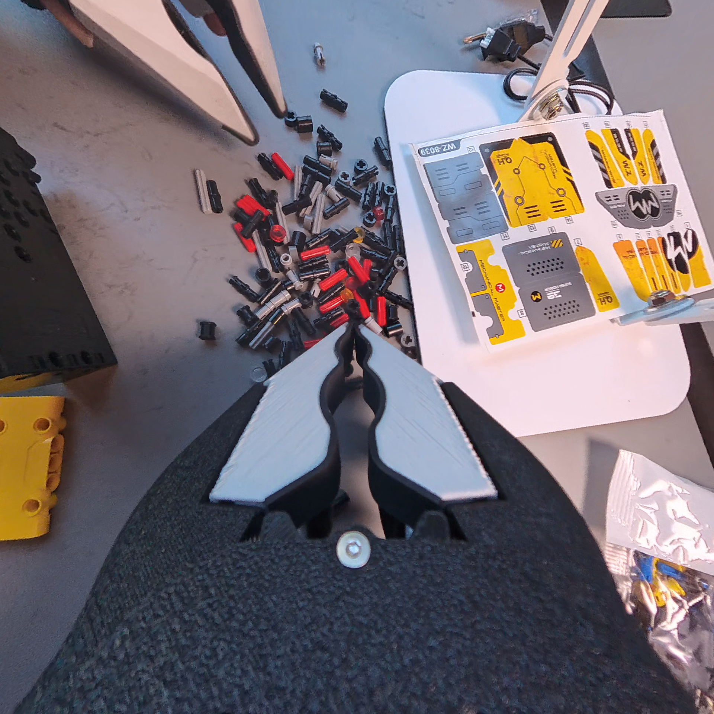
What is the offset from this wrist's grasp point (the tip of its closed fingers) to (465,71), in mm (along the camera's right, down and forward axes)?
(71, -172, 44)

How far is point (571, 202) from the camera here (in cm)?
17.7

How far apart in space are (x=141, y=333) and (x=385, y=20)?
0.244m

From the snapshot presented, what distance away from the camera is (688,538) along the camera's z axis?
0.149 meters

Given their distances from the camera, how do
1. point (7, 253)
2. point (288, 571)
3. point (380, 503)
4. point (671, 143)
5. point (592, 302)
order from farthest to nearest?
1. point (671, 143)
2. point (592, 302)
3. point (7, 253)
4. point (380, 503)
5. point (288, 571)

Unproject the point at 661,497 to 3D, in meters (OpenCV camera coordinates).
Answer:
(0.157, 0.073, 0.154)

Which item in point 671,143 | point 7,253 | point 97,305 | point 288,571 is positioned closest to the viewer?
point 288,571

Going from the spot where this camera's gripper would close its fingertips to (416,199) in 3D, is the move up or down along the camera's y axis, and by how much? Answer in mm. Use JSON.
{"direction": "up", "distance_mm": 77}

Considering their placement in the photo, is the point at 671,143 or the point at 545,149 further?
the point at 671,143

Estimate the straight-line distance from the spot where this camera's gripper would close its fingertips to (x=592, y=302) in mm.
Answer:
134

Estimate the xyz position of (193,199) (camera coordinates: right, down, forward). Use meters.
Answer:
(-0.086, -0.083, 0.158)

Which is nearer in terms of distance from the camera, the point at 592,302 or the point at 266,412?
the point at 266,412

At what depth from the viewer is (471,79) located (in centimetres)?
19.1

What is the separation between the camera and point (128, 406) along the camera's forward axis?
13.9 cm

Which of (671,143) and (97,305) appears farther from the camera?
(671,143)

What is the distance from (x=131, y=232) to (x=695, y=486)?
12.48 inches

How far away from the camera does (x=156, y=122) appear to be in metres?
0.161

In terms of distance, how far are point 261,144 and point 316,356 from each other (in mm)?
138

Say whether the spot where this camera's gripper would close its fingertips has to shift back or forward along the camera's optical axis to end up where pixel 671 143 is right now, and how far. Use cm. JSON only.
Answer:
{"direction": "forward", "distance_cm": 5.4}

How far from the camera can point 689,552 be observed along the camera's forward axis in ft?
0.486

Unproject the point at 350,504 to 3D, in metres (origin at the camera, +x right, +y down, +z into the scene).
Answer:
(-0.003, 0.072, 0.147)

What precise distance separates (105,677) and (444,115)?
0.255 m

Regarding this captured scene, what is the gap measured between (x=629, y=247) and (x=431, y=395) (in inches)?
7.26

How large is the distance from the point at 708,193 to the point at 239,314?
326mm

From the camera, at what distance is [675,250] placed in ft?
0.639

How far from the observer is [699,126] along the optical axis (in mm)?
220

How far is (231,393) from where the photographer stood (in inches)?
5.76
